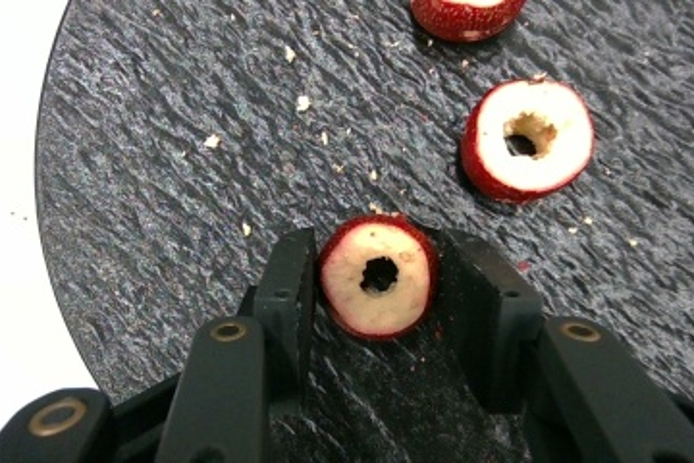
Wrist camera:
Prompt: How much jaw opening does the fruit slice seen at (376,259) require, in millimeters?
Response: About 22mm across.

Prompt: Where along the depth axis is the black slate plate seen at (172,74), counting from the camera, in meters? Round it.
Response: 0.12m from the camera.

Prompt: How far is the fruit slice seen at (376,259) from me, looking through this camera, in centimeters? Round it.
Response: Close to 8cm.

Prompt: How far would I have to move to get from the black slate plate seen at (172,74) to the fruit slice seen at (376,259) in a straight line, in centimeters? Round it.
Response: About 9cm.

